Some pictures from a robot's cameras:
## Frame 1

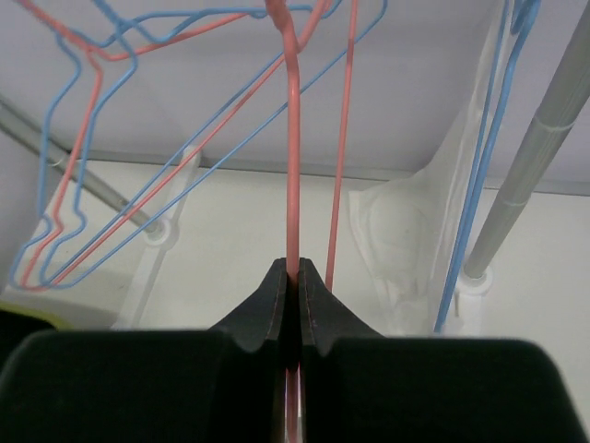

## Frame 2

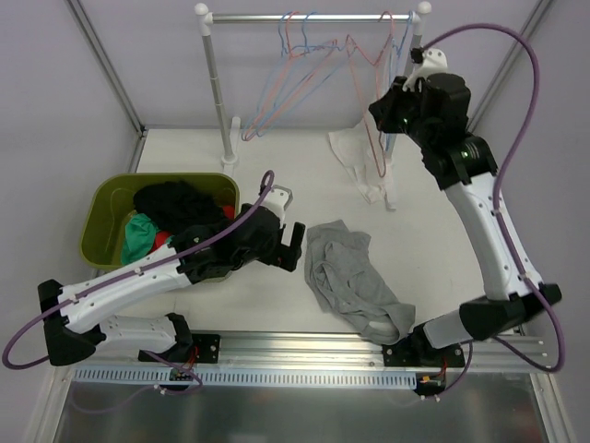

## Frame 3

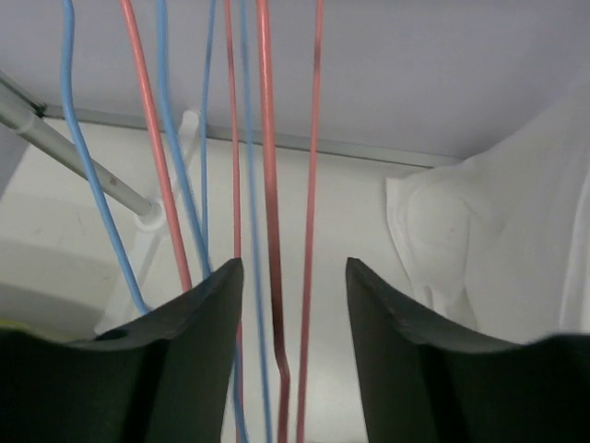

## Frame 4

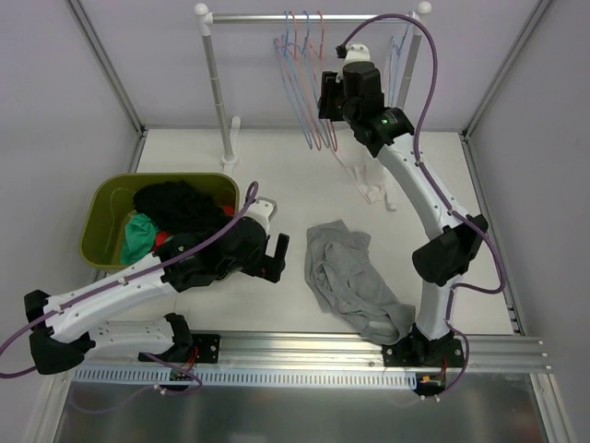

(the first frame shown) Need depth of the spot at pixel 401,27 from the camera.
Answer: Roughly 387 mm from the viewpoint.
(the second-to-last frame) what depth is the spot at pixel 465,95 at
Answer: Roughly 414 mm from the viewpoint.
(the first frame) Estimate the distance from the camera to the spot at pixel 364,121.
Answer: I'd estimate 533 mm.
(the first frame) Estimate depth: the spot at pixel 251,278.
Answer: Looks like 590 mm.
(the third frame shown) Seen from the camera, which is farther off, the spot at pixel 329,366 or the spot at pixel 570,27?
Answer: The spot at pixel 329,366 is more distant.
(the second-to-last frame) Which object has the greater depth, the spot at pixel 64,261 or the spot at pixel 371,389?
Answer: The spot at pixel 64,261 is deeper.
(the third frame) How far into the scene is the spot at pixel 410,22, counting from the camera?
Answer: I'd say 346 mm.
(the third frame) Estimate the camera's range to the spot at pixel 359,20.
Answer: Maybe 358 mm.
